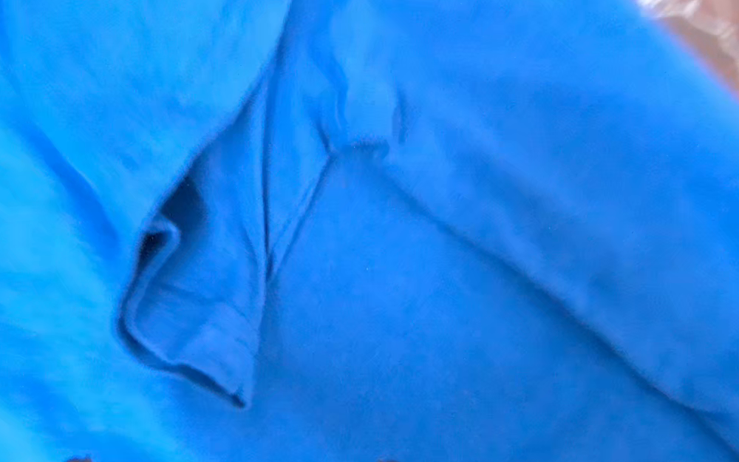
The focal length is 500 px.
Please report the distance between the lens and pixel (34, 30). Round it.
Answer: Roughly 5 inches.
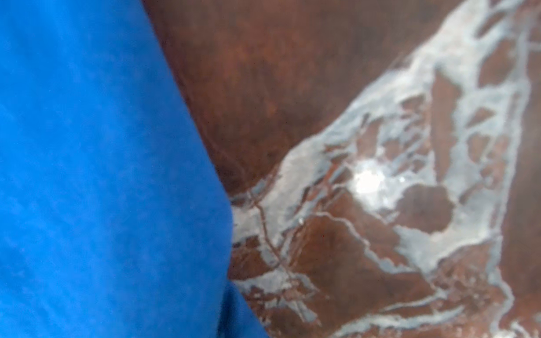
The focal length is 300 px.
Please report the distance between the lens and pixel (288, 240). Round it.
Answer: Roughly 3 inches.
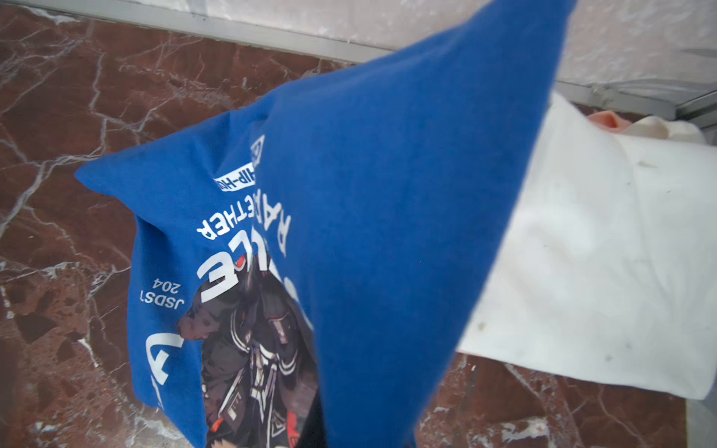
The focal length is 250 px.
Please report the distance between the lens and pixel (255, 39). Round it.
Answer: Roughly 11 inches.
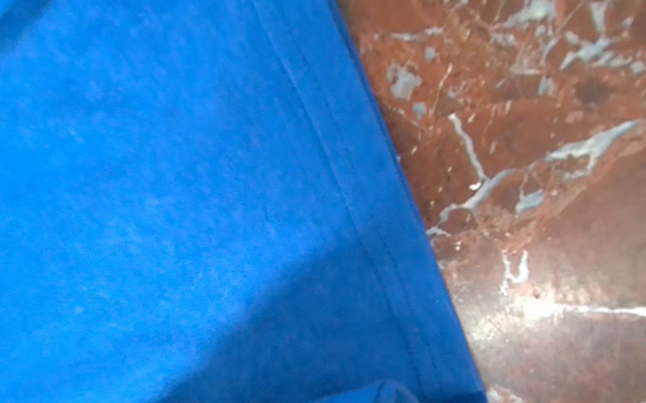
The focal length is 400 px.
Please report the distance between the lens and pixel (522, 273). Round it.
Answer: Roughly 5 inches.
